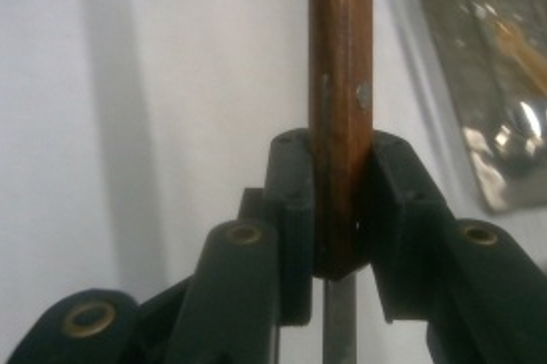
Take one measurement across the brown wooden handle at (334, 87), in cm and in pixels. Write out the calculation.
Actual size ~ 1.3 cm
Opposite edges: (309, 87), (371, 87)
Size in pixels = 371 - 309 = 62 px
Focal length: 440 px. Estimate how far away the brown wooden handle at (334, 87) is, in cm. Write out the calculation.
Distance from the camera = focal length * actual size / size in pixels = 440 * 1.3 / 62 = 9.2 cm
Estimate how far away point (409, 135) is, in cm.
22.0
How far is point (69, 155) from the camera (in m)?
0.14
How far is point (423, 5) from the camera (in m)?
0.25
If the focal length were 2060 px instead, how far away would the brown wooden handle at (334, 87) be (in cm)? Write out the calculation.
Distance from the camera = focal length * actual size / size in pixels = 2060 * 1.3 / 62 = 43.2 cm
